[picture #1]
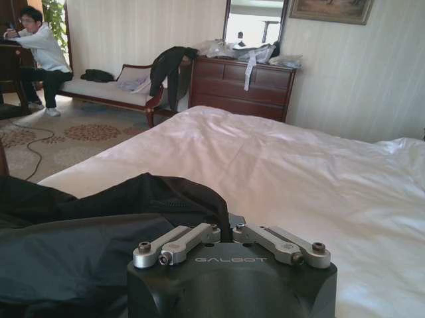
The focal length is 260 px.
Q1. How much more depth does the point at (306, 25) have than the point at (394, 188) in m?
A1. about 2.09 m

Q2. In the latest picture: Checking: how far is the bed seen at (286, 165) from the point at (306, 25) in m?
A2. about 2.68 m

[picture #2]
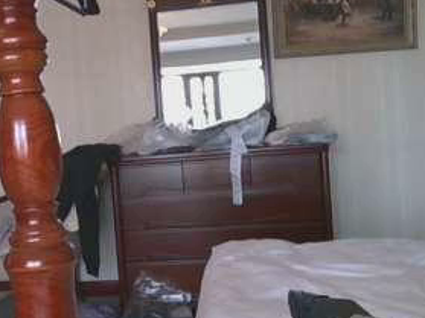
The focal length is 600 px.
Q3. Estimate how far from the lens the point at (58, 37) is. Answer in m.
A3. about 3.76 m

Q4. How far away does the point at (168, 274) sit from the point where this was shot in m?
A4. about 3.31 m

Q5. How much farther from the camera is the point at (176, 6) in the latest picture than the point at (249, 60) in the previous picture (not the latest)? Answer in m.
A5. 0.92 m

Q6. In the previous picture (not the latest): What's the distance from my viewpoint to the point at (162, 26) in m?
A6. about 3.42 m

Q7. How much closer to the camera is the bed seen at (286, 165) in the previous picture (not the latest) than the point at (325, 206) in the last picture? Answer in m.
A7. 2.35 m

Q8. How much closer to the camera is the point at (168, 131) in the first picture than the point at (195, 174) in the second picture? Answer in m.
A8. 2.15 m

